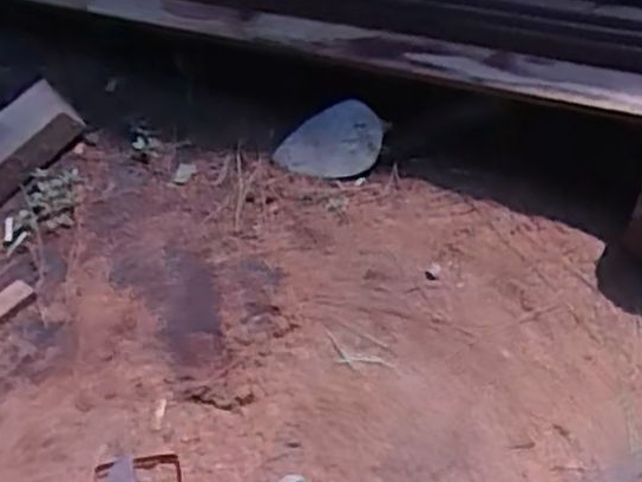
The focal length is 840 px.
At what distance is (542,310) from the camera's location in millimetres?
729

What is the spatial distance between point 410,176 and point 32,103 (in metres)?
0.41

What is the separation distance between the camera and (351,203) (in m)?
0.84

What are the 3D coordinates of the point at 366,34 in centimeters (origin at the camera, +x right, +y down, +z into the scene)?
(4.8, -21.5, 87.7)

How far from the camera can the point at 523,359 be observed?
703 millimetres

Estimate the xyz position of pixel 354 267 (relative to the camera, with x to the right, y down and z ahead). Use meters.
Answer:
(0.032, 0.025, 0.783)

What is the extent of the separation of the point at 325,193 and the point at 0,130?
0.34 meters

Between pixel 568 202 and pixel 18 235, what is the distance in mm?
560

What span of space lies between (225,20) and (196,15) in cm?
3.3

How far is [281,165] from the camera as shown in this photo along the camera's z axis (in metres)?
0.87

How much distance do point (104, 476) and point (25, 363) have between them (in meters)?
0.14

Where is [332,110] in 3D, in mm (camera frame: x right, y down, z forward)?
(12, -136, 880)

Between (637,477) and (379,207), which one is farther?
(379,207)

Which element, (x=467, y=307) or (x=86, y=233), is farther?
(x=86, y=233)

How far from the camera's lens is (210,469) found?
654 mm

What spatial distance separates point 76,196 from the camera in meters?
0.86

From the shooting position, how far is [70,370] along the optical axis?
720 millimetres

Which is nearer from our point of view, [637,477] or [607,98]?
[637,477]

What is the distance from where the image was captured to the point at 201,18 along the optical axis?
0.93m

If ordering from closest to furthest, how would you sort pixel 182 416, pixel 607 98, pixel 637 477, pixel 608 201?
pixel 637 477
pixel 182 416
pixel 607 98
pixel 608 201

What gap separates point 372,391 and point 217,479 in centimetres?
14.2

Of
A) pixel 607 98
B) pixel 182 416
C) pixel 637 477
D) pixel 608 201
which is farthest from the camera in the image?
pixel 608 201

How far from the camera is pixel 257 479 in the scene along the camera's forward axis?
64.6cm
